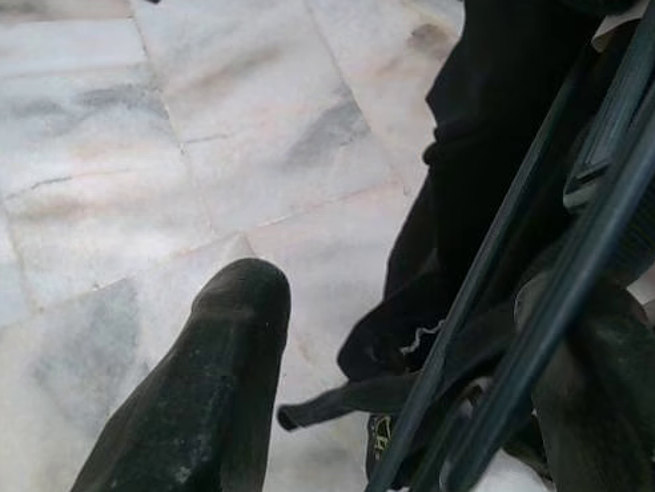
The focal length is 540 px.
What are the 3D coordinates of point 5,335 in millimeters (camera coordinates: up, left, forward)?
(-122, 435, 745)

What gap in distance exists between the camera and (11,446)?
68.4 centimetres

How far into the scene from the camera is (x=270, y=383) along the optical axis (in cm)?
8.5

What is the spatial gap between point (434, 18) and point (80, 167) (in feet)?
2.356

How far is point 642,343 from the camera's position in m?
0.064

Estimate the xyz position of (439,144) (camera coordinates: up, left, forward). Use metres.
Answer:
(0.044, -0.050, 0.236)

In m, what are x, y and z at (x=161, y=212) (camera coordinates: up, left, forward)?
(0.050, 0.253, 0.846)

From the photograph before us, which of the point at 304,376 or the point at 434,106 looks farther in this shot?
the point at 304,376

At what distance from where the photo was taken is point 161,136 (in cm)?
90.5

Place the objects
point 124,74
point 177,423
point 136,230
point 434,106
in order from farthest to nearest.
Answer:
1. point 124,74
2. point 136,230
3. point 434,106
4. point 177,423

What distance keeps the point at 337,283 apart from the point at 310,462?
26.1cm

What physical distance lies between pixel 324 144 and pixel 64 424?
570 mm

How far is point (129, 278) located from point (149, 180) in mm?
167

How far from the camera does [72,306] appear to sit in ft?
2.528

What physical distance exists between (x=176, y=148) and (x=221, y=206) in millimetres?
131

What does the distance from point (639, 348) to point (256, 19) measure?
1.077 m

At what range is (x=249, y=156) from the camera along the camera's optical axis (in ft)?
2.959

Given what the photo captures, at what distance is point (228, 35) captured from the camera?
3.319 ft

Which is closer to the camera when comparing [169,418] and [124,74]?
[169,418]

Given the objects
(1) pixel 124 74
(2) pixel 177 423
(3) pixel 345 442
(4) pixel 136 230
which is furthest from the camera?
(1) pixel 124 74

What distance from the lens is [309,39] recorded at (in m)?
1.022

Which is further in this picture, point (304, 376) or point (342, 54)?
point (342, 54)

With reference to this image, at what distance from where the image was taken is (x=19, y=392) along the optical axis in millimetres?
713
